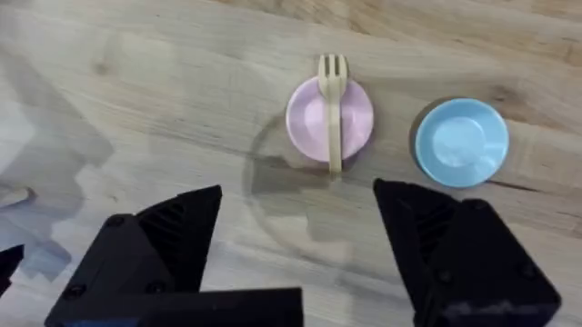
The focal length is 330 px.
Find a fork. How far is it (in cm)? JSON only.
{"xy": [332, 108], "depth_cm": 30.3}
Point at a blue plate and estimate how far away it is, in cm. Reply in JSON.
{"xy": [461, 142], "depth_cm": 29.8}
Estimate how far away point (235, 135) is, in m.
0.32
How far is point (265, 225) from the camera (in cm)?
33.4
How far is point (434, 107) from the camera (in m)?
0.30
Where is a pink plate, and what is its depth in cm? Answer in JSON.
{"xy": [313, 118], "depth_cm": 30.8}
